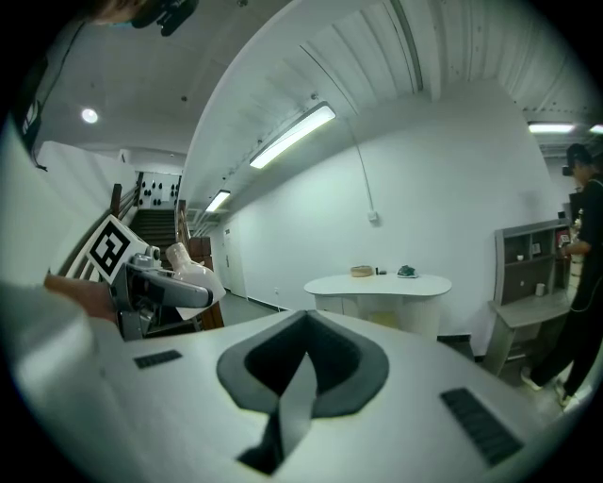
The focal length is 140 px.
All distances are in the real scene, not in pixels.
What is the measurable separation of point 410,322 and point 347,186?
142.2cm

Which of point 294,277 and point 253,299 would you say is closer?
point 294,277

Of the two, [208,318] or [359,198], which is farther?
[359,198]

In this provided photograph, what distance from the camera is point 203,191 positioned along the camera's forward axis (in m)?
2.705

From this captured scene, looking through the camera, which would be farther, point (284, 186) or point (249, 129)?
point (284, 186)

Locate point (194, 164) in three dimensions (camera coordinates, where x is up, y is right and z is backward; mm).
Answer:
(1133, -1637, -1678)

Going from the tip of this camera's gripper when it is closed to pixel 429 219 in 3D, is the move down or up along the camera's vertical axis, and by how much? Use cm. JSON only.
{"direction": "up", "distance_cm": 23.9}

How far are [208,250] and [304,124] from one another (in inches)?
55.43

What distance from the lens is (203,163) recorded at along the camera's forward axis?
1.719m

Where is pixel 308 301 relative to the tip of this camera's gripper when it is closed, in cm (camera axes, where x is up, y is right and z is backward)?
(-83.0, 7.7, -184.9)

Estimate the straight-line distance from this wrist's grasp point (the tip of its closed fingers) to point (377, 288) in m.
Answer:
1.056

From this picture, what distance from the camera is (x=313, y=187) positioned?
1827mm

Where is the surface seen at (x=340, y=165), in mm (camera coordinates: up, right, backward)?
(891, 441, -1559)

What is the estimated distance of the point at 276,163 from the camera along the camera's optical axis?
2.296 metres

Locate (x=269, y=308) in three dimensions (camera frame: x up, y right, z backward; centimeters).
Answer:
(-132.9, -65.2, -255.3)

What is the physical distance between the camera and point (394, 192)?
121.3cm

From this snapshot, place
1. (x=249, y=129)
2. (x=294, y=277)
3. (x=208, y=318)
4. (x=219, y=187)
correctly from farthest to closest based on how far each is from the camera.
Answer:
(x=219, y=187), (x=294, y=277), (x=249, y=129), (x=208, y=318)

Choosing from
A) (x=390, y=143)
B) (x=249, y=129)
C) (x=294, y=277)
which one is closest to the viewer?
(x=390, y=143)

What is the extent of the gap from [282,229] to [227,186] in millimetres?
1749

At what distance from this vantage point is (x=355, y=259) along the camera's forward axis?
1.503m

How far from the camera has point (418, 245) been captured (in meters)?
1.093

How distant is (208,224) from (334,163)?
4370mm

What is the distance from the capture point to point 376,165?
1298 millimetres

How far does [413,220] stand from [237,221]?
341.7cm

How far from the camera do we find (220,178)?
2.419 m

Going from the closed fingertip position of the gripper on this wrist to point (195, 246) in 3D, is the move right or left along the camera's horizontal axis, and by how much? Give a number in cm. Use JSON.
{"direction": "left", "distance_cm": 84.1}

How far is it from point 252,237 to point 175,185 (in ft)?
10.398
